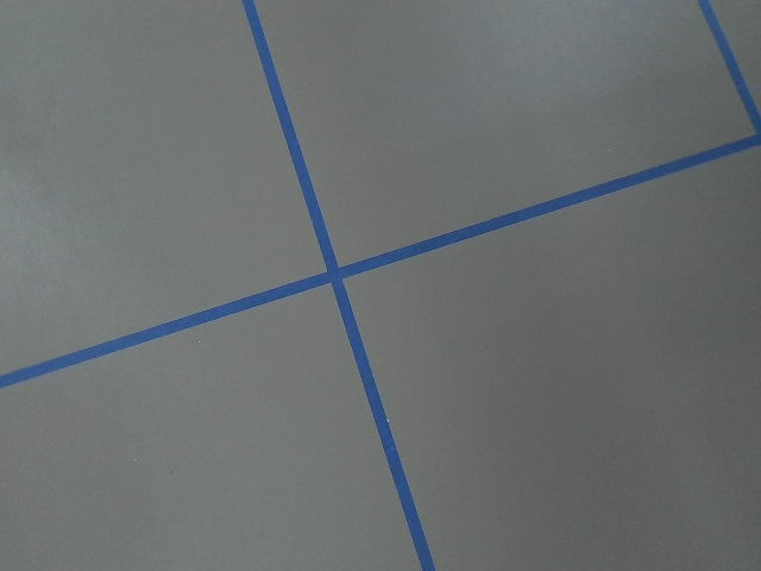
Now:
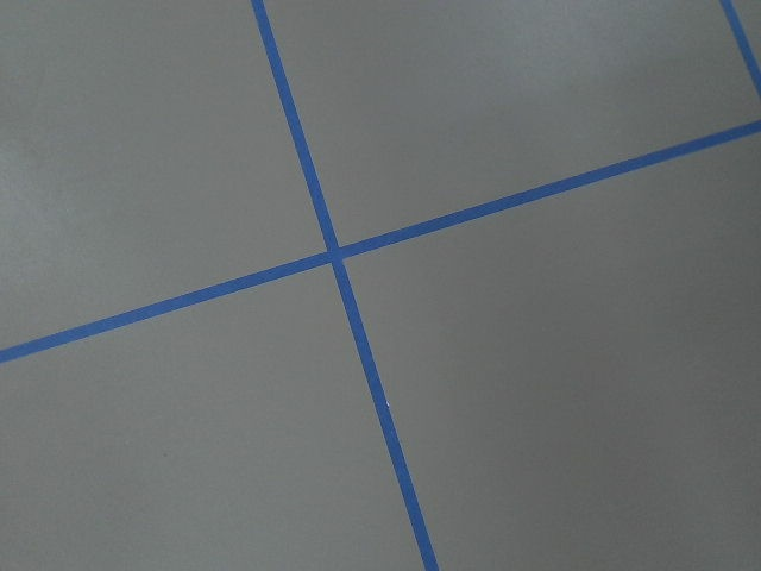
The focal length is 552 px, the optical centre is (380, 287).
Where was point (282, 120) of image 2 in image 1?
[282, 145]
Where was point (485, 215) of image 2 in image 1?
[481, 234]
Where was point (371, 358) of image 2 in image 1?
[371, 375]
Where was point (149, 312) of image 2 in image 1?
[156, 332]
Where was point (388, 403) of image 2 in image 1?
[388, 419]
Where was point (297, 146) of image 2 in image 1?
[298, 170]
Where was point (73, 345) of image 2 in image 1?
[83, 365]
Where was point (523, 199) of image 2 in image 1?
[517, 218]
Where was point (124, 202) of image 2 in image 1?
[131, 227]
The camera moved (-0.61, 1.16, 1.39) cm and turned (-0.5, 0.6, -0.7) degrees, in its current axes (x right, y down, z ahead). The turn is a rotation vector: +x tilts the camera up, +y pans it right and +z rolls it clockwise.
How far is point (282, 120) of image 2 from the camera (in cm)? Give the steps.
Match in image 1: (282, 145)
Lens distortion: small
With the camera's turn undone = (282, 145) rotated by (0.5, -0.6, 0.7) degrees = (278, 138)
Shift in y = 138 - 120 = 18 px
Pixels from centre = 138 - 287 = -149 px
Depth = (focal length · move down - pixels from centre · move ahead) / shift = (552 · 1.16 - (-149) · 1.39) / 18 = (640.32 - (-207.11)) / 18 = 847.43 / 18 = 47.1 cm
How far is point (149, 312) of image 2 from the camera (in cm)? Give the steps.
Match in image 1: (156, 332)
Lens distortion: small
With the camera's turn undone = (156, 332) rotated by (0.5, -0.6, 0.7) degrees = (149, 325)
Shift in y = 325 - 312 = 13 px
Pixels from centre = 325 - 287 = 38 px
Depth = (focal length · move down - pixels from centre · move ahead) / shift = (552 · 1.16 - 38 · 1.39) / 13 = (640.32 - 52.82) / 13 = 587.5 / 13 = 45.2 cm
